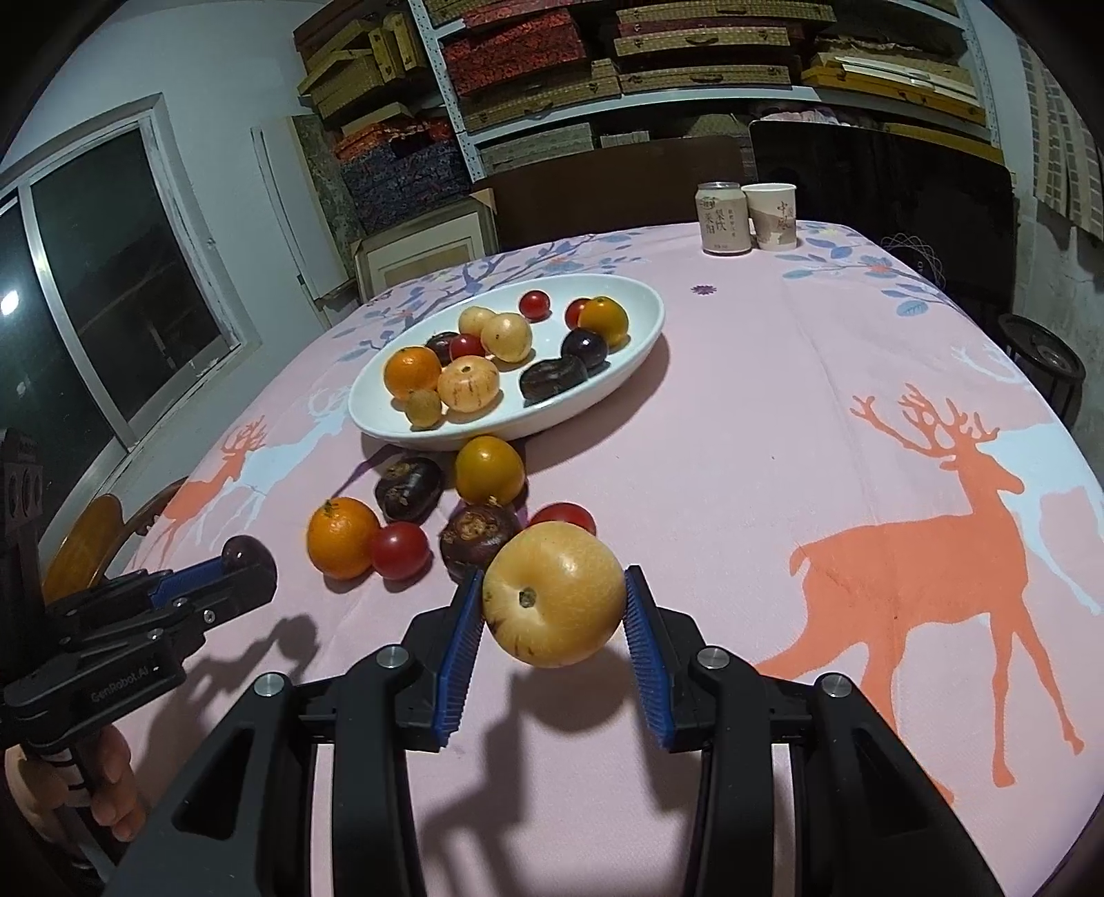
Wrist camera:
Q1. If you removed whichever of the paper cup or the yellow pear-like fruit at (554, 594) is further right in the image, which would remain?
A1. the yellow pear-like fruit

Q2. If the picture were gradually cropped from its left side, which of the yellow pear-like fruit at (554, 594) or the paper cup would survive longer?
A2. the paper cup

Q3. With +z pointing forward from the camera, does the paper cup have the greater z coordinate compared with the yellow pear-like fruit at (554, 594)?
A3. yes

